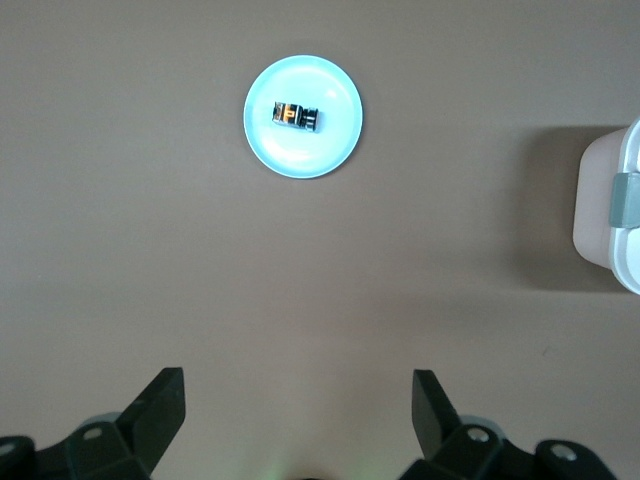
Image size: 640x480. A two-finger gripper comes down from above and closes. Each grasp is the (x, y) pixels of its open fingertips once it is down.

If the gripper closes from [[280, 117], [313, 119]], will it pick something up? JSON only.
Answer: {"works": false, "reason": "too_narrow"}

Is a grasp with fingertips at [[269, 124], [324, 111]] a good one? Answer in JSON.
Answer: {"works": true}

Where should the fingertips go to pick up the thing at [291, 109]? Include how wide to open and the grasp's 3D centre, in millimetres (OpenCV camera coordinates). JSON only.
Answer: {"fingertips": [[294, 134], [300, 101]], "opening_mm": 51, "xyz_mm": [-41, -197, 606]}

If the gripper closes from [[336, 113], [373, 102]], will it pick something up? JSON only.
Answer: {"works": true}

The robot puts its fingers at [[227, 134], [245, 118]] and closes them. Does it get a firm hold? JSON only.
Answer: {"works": false, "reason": "finger_hits_object"}

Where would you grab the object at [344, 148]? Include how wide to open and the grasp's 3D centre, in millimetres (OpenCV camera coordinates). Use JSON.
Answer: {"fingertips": [[250, 155], [270, 141]], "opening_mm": 39, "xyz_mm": [-100, -153, 620]}

